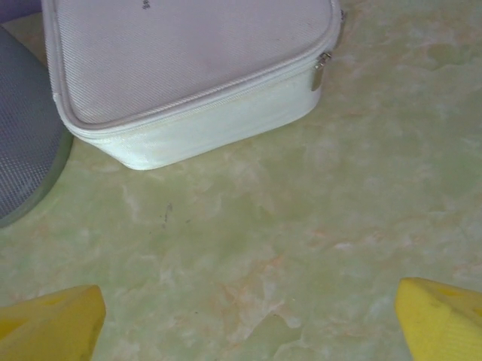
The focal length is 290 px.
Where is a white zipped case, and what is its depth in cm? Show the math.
Pixel: (188, 68)
Endpoints: (50, 84), (320, 84)
Size in pixels = 320 − 50 = 270 px
Real size ≈ 21.5 cm
Depth = focal length × real size / size in pixels = 290 × 21.5 / 270 = 23.1 cm
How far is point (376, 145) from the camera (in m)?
0.273
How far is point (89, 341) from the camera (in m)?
0.088
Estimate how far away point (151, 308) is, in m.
0.264
